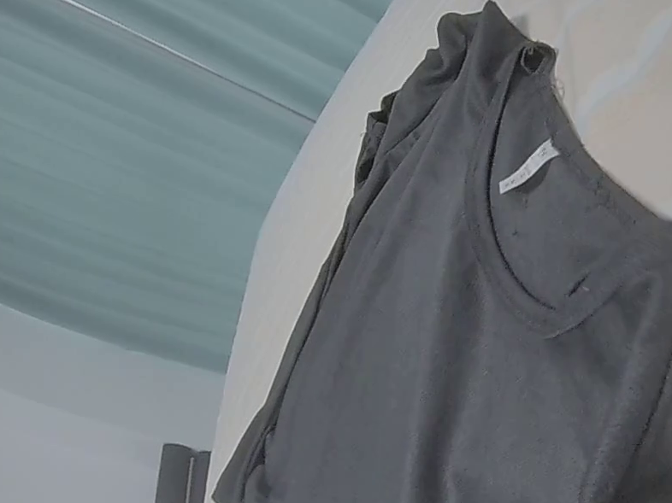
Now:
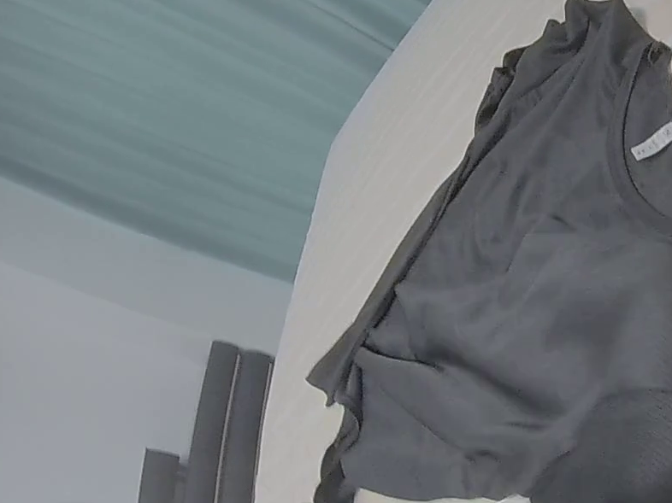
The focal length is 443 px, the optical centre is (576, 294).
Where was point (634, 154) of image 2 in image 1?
[502, 190]
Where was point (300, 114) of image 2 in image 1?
[231, 197]
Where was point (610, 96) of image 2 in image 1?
[477, 120]
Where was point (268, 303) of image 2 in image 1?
[208, 400]
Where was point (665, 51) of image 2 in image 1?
[547, 53]
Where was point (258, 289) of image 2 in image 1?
[200, 386]
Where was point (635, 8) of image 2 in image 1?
[515, 14]
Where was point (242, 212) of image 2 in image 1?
[182, 304]
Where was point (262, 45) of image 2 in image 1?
[187, 129]
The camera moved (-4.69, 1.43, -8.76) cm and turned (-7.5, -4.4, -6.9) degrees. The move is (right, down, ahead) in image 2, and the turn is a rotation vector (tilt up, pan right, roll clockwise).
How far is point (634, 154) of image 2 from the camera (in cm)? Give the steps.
In image 1: (502, 190)
Lens distortion: small
With the camera's turn undone = (502, 190) rotated by (7.5, 4.4, 6.9) degrees = (551, 121)
Parallax in x = 551 - 634 = -83 px
Pixels from centre = 551 - 576 = -25 px
Depth = (focal length · move right - pixels from centre · move ahead) / parallax = (443 · (-4.69) - (-25) · (-8.76)) / (-83) = (-2077.67 - 219) / (-83) = -2296.67 / (-83) = 27.7 cm
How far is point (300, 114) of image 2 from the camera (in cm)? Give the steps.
In image 1: (231, 197)
Lens distortion: too large to triangulate
Depth by eye ≈ 161.3 cm
